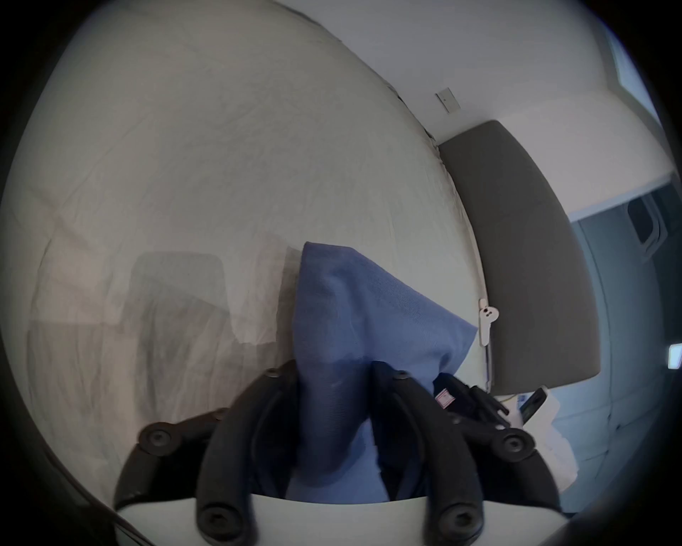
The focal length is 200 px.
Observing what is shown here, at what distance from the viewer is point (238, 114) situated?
0.385 ft

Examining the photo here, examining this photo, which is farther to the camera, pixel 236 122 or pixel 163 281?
pixel 236 122

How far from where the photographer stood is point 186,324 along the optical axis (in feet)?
0.25

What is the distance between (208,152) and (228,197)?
3.8cm

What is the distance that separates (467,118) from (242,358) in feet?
5.25

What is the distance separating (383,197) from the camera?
0.25 metres

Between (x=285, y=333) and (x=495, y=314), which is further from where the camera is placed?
(x=495, y=314)

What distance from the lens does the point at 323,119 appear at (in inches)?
7.85

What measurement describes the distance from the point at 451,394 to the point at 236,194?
0.855ft

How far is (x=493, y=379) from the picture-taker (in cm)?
57.0

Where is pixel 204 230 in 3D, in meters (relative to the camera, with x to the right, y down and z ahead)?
(-0.074, -0.024, 0.092)

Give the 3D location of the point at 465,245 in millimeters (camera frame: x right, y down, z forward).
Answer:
(442, -105, 632)

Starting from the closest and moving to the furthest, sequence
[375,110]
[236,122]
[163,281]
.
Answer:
[163,281] < [236,122] < [375,110]

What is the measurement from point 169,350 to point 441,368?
226 millimetres

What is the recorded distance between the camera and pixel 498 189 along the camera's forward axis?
0.74m

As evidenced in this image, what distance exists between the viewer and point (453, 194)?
820 mm

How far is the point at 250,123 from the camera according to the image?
0.409ft

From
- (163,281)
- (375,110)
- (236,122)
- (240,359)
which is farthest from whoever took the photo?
(375,110)

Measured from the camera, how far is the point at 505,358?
563 mm

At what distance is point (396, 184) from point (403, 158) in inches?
5.72

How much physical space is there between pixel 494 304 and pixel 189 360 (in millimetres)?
920

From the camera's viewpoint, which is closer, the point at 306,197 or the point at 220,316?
the point at 220,316

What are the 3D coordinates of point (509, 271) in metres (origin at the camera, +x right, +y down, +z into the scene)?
(0.694, -0.012, 0.646)
